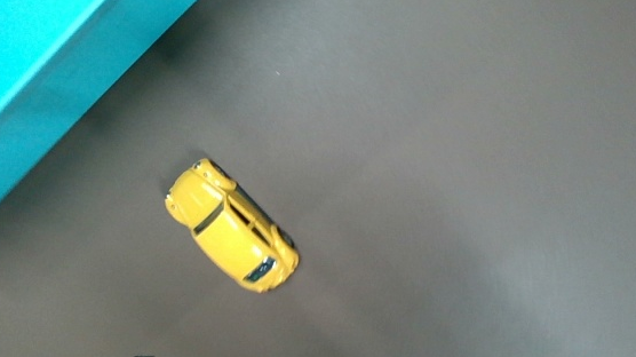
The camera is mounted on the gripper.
So how long's the car at (x=232, y=240), in millimetres?

103 mm

What is the depth value of the car at (x=232, y=240), in millimetres?

299 mm

To grasp the car at (x=232, y=240), what opening width is needed, in millimetres?

51 mm

